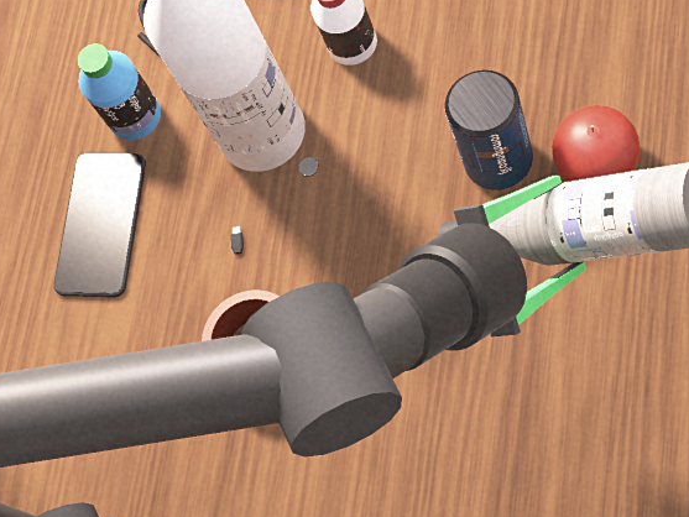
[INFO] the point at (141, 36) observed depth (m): 1.7
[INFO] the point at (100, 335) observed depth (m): 1.6
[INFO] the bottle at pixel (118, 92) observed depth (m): 1.6
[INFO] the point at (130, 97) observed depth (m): 1.6
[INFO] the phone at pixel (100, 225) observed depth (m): 1.6
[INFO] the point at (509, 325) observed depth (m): 1.1
